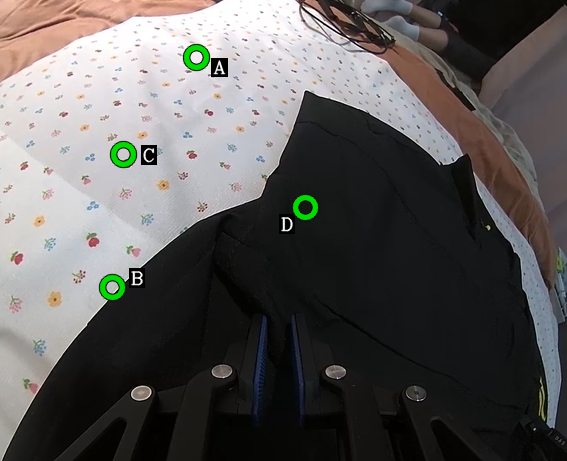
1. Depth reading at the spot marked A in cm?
21.7 centimeters
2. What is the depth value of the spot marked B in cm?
9.6 centimeters
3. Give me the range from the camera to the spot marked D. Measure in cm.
15.3 centimeters
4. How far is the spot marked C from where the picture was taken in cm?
13.2 centimeters
